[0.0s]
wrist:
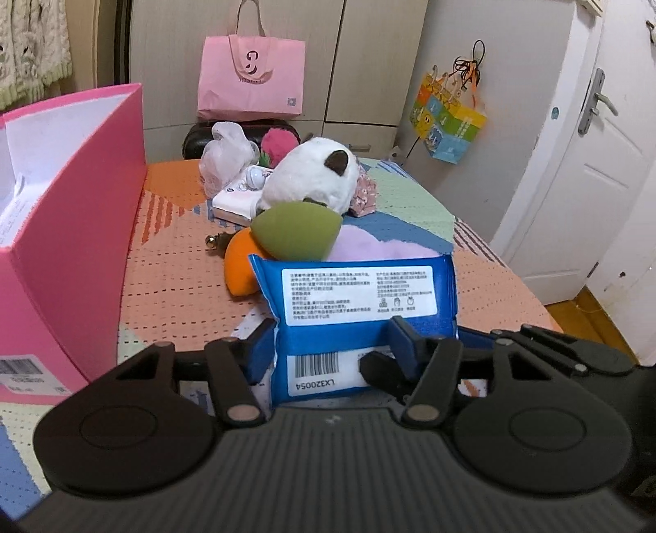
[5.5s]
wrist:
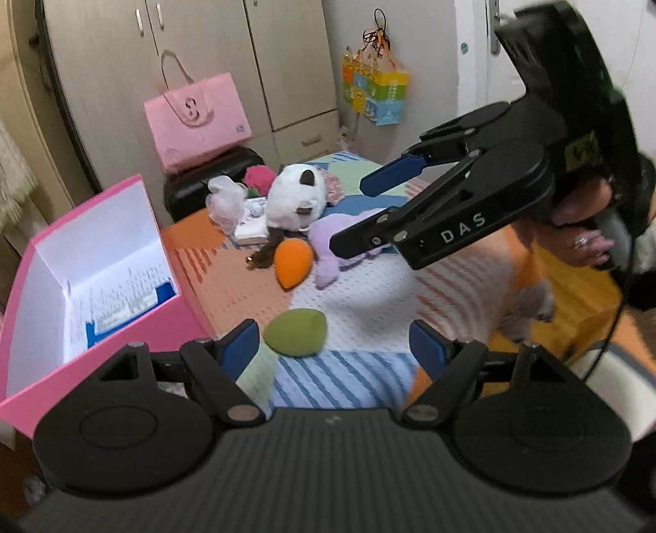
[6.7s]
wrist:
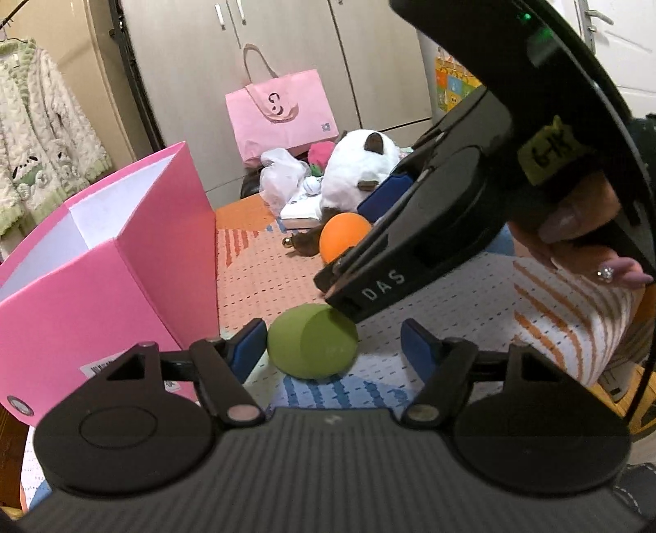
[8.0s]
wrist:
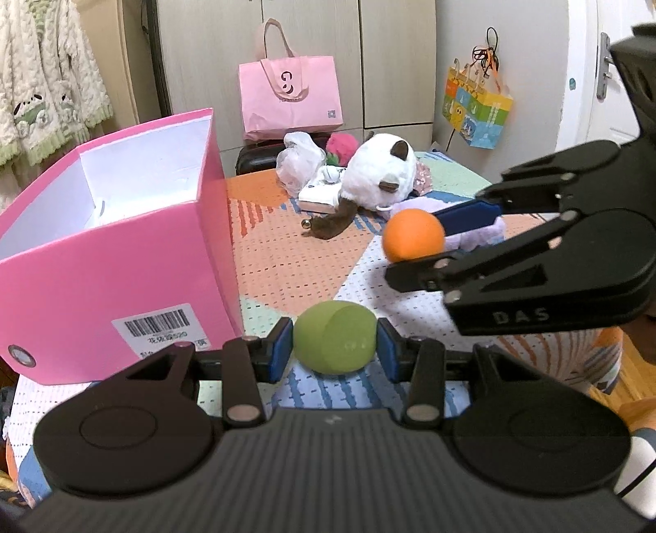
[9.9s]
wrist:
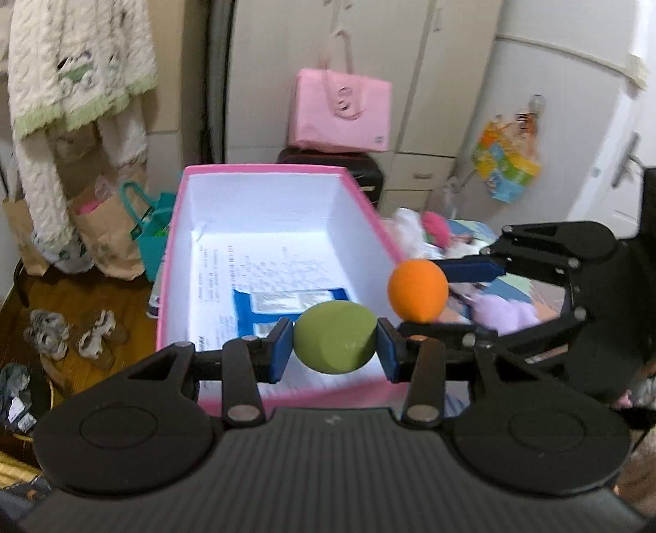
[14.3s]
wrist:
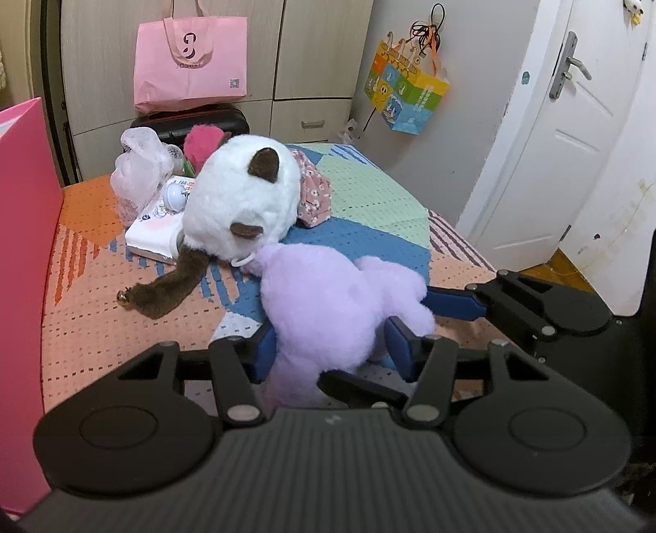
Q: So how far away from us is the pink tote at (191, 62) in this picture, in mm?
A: The pink tote at (191, 62) is at a depth of 617 millimetres.
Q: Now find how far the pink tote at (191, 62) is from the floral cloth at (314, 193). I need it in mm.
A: As the crow flies, the floral cloth at (314, 193) to the pink tote at (191, 62) is 687 millimetres.
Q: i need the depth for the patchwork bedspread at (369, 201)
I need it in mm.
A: The distance from the camera to the patchwork bedspread at (369, 201) is 281 millimetres.
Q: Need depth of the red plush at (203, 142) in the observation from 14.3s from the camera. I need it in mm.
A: Seen from the camera, the red plush at (203, 142) in the observation from 14.3s lies at a depth of 223 millimetres.
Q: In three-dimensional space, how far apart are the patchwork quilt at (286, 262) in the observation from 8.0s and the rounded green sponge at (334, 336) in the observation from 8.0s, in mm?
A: The vector from the patchwork quilt at (286, 262) in the observation from 8.0s to the rounded green sponge at (334, 336) in the observation from 8.0s has a length of 131 millimetres.
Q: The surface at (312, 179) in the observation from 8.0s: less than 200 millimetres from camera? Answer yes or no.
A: No
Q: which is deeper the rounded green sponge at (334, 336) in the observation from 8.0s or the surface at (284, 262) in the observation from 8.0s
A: Of the rounded green sponge at (334, 336) in the observation from 8.0s and the surface at (284, 262) in the observation from 8.0s, the one with the larger depth is the surface at (284, 262) in the observation from 8.0s.
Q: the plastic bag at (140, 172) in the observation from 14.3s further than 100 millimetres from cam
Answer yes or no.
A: Yes
